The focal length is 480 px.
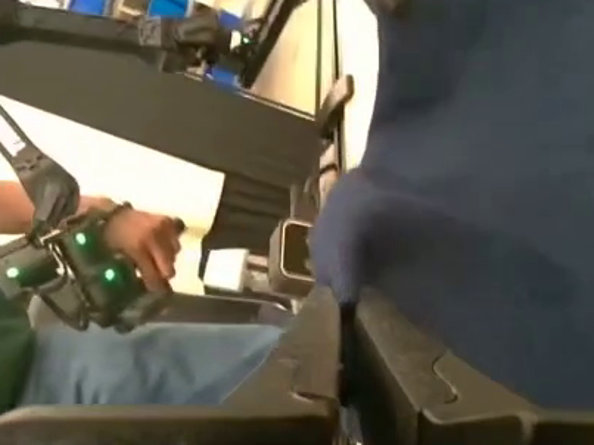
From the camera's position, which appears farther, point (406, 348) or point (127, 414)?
point (406, 348)

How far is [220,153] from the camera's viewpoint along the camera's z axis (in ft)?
6.584

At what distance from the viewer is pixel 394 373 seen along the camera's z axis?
0.069 m

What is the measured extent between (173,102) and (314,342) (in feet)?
6.467

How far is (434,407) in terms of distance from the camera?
0.058 meters

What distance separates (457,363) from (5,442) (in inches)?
2.23

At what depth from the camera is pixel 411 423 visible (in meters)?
0.063

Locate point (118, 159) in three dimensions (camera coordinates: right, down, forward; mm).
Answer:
(-786, -276, 2117)

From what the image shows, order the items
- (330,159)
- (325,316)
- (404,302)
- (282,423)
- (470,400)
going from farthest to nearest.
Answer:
1. (330,159)
2. (404,302)
3. (325,316)
4. (470,400)
5. (282,423)

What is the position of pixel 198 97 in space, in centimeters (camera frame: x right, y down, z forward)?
(-39.8, -50.4, 193.8)

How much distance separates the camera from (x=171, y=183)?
219.7 centimetres

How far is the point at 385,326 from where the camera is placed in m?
0.083

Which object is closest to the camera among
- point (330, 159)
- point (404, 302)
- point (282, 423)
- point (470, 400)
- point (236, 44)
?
point (282, 423)

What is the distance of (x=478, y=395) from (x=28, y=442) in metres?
0.050

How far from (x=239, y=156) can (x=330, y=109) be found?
1.649 m

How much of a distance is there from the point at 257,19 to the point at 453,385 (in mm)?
706

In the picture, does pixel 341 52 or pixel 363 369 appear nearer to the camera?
pixel 363 369

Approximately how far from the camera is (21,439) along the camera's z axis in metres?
0.035

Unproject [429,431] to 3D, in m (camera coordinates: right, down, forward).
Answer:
(0.016, 0.025, 0.057)

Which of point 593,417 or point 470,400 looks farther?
point 470,400

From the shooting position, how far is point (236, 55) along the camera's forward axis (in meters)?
0.703

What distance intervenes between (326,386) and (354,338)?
0.094 feet

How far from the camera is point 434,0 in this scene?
0.640 ft
